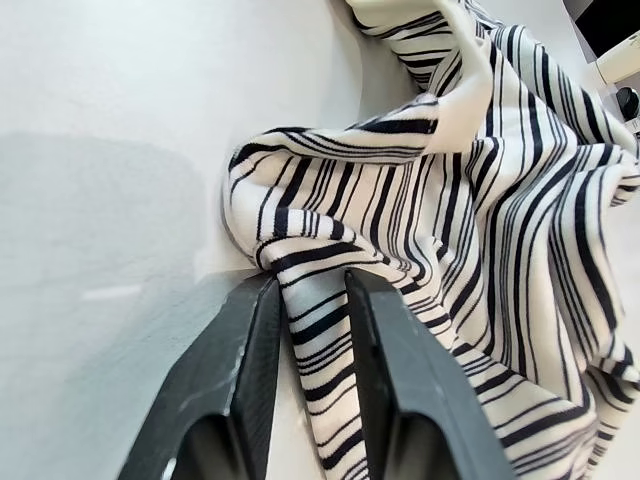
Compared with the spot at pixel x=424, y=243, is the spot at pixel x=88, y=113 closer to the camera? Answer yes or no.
Yes

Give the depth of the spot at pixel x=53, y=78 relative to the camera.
Approx. 80mm

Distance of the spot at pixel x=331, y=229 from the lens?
Approx. 100mm

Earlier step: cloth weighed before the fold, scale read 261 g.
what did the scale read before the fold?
261 g

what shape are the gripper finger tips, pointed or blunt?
blunt, squared-off

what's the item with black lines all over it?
a piece of cloth

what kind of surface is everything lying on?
a smooth white surface

